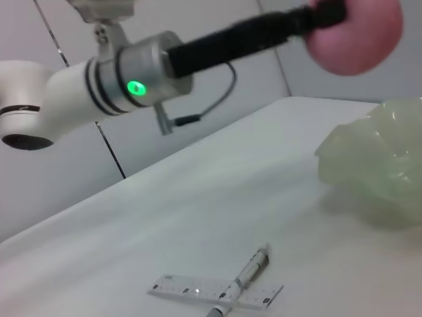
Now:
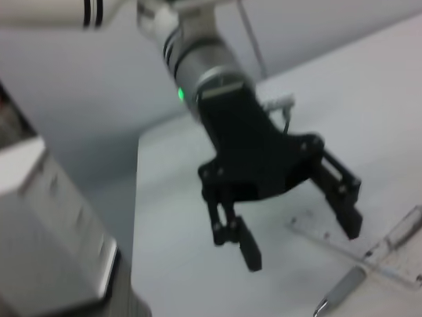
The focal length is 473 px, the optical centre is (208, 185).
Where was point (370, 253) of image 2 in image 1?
[224, 294]
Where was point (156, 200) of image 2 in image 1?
[12, 303]
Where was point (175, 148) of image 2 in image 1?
[34, 252]
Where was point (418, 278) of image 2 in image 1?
[264, 301]
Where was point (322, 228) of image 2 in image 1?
[181, 287]
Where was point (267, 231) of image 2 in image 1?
[130, 302]
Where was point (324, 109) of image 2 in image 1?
[177, 194]
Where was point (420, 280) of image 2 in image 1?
[266, 302]
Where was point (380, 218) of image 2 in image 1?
[231, 267]
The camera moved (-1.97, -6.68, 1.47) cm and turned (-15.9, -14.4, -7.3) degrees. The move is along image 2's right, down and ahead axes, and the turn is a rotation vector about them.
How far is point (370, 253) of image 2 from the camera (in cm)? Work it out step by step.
Same point in image 1: (224, 294)
Lens distortion: small
Corrected for the turn = (224, 294) rotated by (15.9, 14.4, 7.3) degrees = (339, 171)
Parallax in y = 171 − 253 = -82 px
Pixels from centre = 171 − 185 = -14 px
Depth = (focal length × move down − pixels from centre × move ahead) ÷ parallax = (473 × (-6.68) − (-14) × 1.47) ÷ (-82) = (-3159.64 − (-20.58)) ÷ (-82) = -3139.06 ÷ (-82) = 38.3 cm
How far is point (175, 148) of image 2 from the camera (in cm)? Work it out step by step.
Same point in image 1: (34, 252)
Lens distortion: small
Corrected for the turn = (34, 252) rotated by (15.9, 14.4, 7.3) degrees = (161, 105)
Parallax in y = 105 − 148 = -43 px
Pixels from centre = 105 − 185 = -80 px
Depth = (focal length × move down − pixels from centre × move ahead) ÷ parallax = (473 × (-6.68) − (-80) × 1.47) ÷ (-43) = (-3159.64 − (-117.6)) ÷ (-43) = -3042.04 ÷ (-43) = 70.7 cm
